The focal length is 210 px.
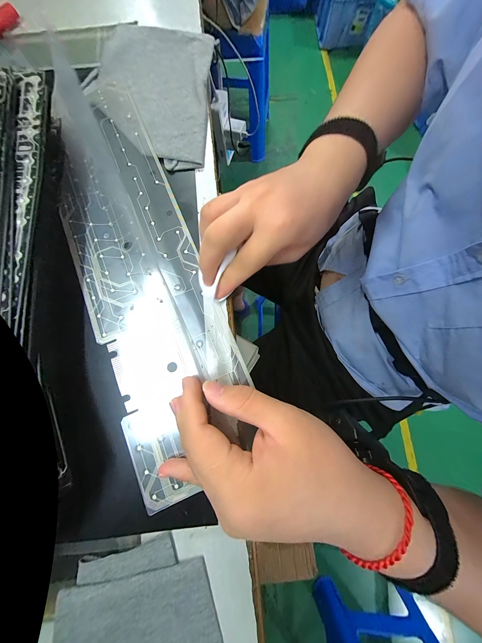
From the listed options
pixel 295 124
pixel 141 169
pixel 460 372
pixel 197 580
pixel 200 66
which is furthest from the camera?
pixel 295 124

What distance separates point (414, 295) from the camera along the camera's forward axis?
0.232 m

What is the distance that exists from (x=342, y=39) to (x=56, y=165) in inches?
102.76

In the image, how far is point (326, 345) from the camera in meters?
0.377

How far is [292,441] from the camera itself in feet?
0.402

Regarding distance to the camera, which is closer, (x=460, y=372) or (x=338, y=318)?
(x=460, y=372)

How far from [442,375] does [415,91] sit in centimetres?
29.9

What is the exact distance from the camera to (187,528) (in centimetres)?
16.3

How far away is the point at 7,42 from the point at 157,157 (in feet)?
0.916

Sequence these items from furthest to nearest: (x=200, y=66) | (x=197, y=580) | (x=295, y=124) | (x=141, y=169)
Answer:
(x=295, y=124), (x=200, y=66), (x=141, y=169), (x=197, y=580)

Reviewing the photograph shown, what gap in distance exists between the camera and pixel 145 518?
16.3 cm

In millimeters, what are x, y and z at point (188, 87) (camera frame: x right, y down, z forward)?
(-59, -264, 242)

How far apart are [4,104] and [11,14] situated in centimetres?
23.5

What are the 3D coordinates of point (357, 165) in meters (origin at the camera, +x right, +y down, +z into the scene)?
(0.100, -0.134, 0.185)

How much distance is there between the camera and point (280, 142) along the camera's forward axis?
4.698 ft

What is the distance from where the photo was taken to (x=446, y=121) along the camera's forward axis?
17.9cm

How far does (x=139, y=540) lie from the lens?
0.159 meters

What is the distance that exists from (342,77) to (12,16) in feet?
7.659

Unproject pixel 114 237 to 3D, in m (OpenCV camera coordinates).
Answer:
(-0.122, -0.081, 0.207)

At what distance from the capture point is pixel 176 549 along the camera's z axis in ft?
0.522

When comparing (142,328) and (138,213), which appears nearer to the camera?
(142,328)

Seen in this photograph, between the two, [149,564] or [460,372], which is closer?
[149,564]
